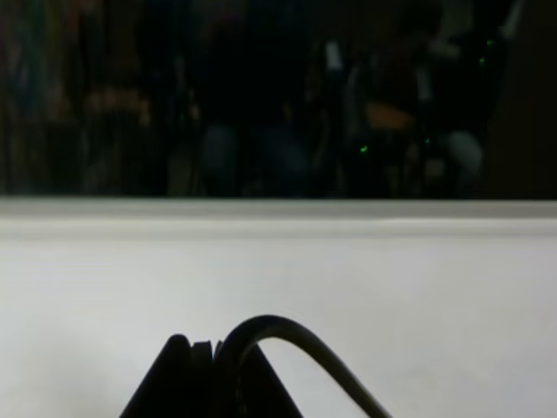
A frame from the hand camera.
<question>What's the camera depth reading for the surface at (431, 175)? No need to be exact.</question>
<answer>67 cm.</answer>
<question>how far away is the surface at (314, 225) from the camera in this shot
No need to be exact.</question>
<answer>55 cm.</answer>
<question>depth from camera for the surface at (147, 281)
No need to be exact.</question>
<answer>52 cm.</answer>
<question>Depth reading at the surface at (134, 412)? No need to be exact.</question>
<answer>6 cm.</answer>
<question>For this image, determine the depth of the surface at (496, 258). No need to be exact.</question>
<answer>62 cm.</answer>
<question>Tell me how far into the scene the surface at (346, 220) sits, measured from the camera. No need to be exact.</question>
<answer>56 cm.</answer>
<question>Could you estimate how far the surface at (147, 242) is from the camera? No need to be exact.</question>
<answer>51 cm.</answer>
